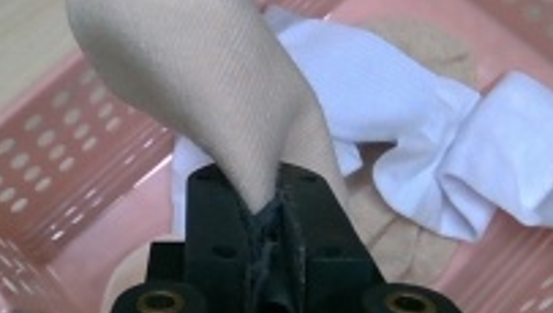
How far away does the surface at (243, 134) sit from the point where this was shot in metres?

About 0.11 m.

Okay, the basket seen at (34, 142) versus the beige sock seen at (183, 31): which one's closer to the camera?

The beige sock.

From the basket seen at (34, 142), how far is the beige sock seen at (183, 31) in metres?

About 0.17 m.

